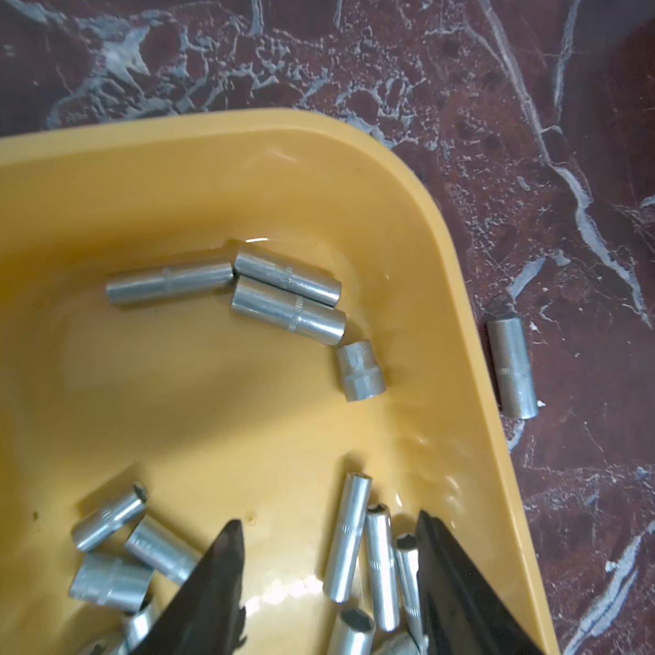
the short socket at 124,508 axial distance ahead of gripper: 2.8 centimetres.
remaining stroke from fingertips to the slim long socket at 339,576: 3.0 centimetres.
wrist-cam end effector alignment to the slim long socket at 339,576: Right: 0.3 centimetres and down: 6.8 centimetres.
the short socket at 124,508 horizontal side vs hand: Left.
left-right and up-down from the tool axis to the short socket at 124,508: Left: 7.5 centimetres and down: 2.6 centimetres.
